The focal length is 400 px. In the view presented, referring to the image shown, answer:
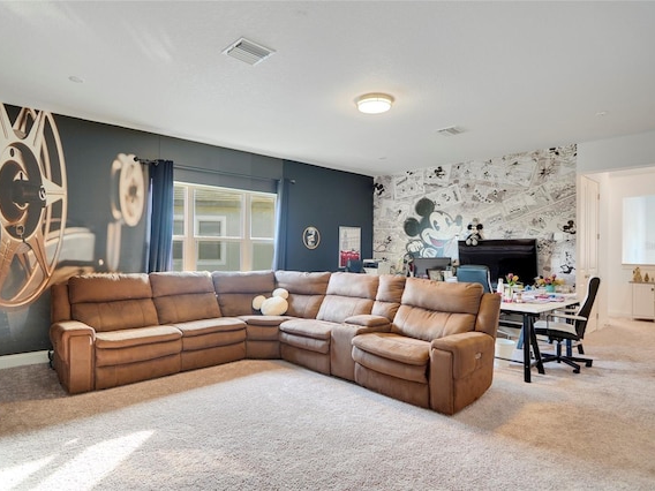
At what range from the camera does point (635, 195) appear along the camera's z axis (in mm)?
7314

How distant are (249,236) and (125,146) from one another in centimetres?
213

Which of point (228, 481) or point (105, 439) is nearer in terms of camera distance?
point (228, 481)

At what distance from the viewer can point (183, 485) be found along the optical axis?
2036 mm

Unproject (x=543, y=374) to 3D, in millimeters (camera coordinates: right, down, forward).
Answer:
(2133, 1270, 4021)

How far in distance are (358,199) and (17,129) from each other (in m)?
5.23

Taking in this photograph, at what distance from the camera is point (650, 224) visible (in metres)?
7.32

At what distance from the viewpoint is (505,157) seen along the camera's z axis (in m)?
6.13

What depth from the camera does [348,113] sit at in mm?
4265

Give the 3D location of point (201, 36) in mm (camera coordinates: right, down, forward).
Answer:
(-858, -1419, 2697)

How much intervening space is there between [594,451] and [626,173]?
629cm

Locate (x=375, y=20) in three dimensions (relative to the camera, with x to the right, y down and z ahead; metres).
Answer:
(0.30, -1.40, 2.50)

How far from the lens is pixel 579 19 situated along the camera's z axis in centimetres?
252

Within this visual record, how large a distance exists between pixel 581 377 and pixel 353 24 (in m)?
3.79

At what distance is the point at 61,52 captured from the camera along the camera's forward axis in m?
2.89

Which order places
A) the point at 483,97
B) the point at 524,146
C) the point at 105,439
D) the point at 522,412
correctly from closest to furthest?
1. the point at 105,439
2. the point at 522,412
3. the point at 483,97
4. the point at 524,146

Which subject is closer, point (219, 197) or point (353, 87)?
point (353, 87)

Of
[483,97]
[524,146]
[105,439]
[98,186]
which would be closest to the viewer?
[105,439]

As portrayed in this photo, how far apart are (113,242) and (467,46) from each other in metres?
4.18

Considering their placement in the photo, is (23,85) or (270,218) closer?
(23,85)

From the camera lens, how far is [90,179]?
4500 mm

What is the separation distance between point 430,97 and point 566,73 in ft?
3.57

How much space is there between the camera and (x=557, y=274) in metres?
5.66
